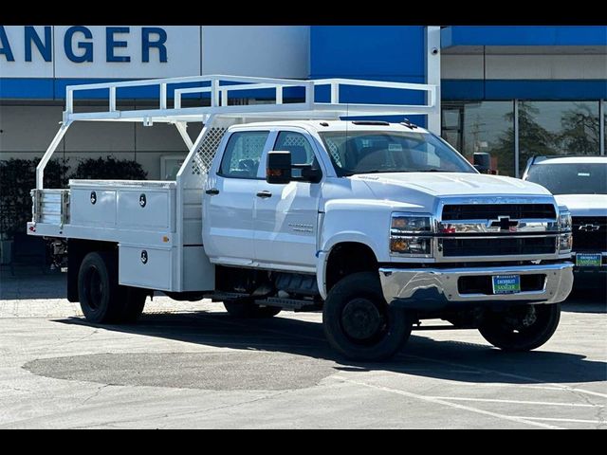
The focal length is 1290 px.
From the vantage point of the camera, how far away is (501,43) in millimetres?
23141

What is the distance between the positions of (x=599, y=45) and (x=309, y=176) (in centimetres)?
1262

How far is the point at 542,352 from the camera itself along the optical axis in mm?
12516

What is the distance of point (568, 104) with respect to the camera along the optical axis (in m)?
25.5

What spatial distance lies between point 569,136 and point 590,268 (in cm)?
933

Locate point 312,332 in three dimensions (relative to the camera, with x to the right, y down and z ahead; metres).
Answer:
(0.10, 1.16, 14.33)

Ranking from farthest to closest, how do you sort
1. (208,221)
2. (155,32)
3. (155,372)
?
(155,32) → (208,221) → (155,372)

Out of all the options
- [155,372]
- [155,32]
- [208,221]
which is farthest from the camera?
[155,32]

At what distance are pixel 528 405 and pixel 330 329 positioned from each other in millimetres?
2785

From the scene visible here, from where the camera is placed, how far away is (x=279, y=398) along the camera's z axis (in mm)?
9711

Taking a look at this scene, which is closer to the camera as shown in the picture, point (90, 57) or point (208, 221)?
point (208, 221)

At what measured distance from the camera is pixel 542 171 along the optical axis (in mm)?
18656

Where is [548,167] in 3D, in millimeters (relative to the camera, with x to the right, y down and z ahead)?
(3548, -872, 18672)

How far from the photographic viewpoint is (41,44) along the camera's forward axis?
23.0 m

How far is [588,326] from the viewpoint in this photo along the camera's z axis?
1484 cm

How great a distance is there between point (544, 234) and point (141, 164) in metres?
15.4

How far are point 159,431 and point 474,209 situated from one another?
13.6 feet

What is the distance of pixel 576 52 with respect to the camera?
24906mm

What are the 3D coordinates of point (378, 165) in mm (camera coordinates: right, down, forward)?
(727, -599, 12445)

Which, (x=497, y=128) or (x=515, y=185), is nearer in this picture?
(x=515, y=185)

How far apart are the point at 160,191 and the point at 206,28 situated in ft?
33.3

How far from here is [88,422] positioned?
28.5 ft

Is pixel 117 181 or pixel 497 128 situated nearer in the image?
pixel 117 181
